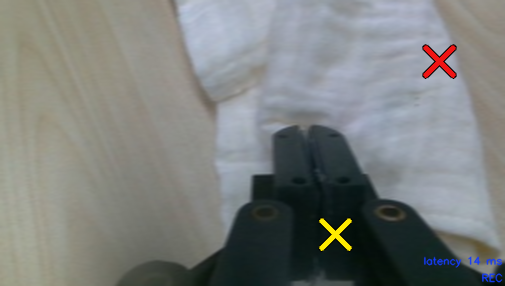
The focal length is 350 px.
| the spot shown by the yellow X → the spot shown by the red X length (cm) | 5.6 |
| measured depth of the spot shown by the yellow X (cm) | 7.2 |
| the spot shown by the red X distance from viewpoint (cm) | 9.1 |
